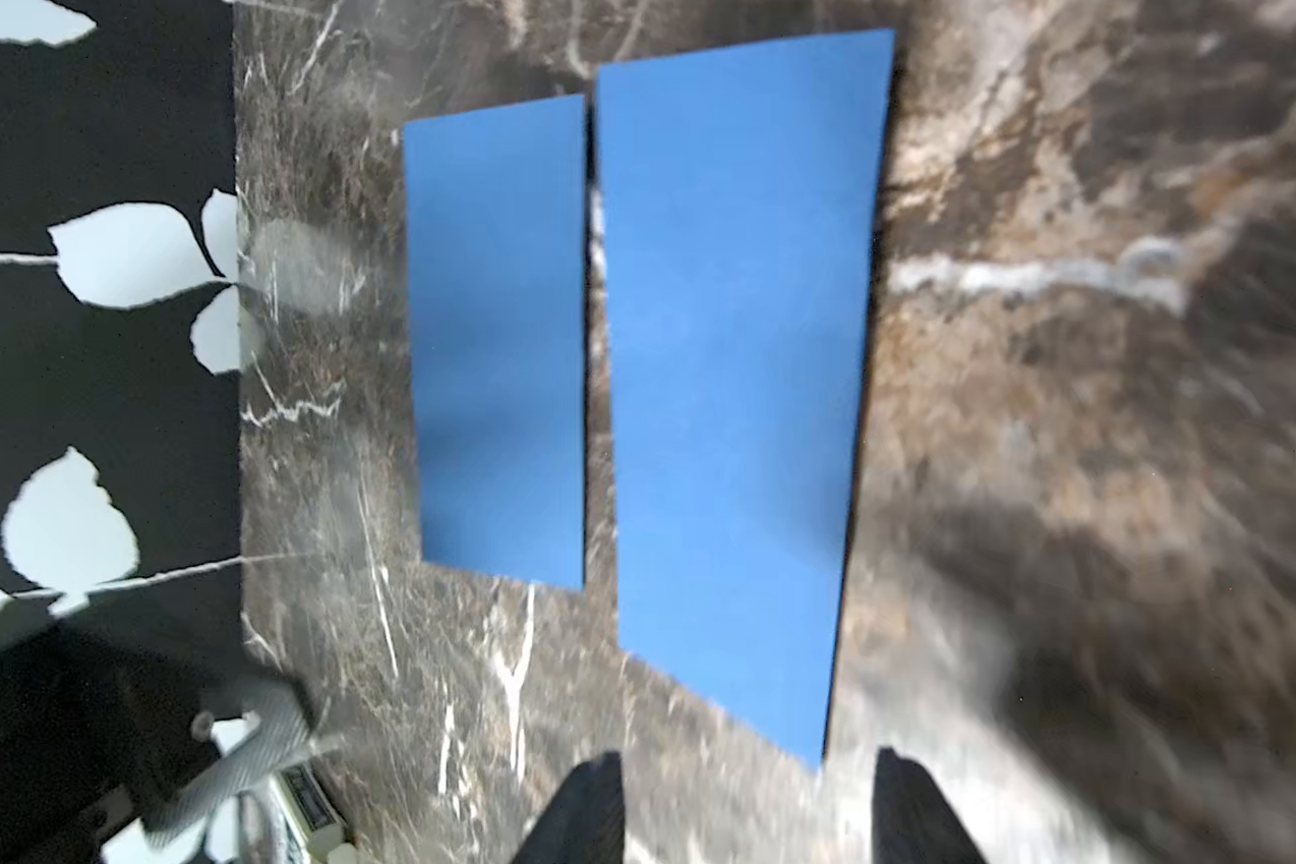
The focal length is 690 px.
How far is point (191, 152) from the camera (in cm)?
54.0
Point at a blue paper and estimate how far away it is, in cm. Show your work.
Location: (737, 134)
Edge pixels: (689, 687), (747, 46)
Apparent span = √((747 − 689)² + (687 − 46)²) = 644 px
Real span ≈ 12.4 cm
Depth = focal length × real span ÷ apparent span = 690 × 12.4 ÷ 644 = 13.3 cm
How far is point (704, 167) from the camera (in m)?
0.138
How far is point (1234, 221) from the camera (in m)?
0.080
